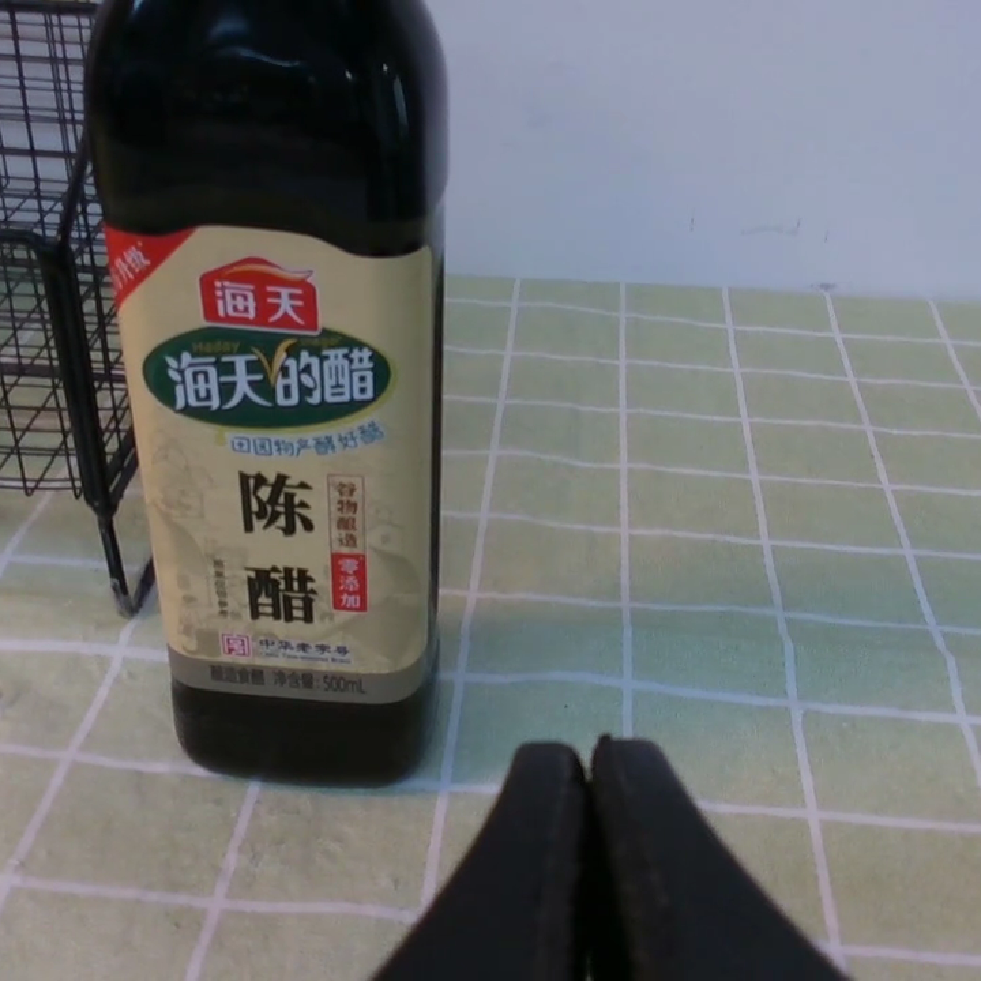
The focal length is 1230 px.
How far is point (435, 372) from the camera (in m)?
0.257
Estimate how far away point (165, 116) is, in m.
0.210
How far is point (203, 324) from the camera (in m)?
0.233
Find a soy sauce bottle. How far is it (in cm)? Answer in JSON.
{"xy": [265, 100], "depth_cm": 20.9}
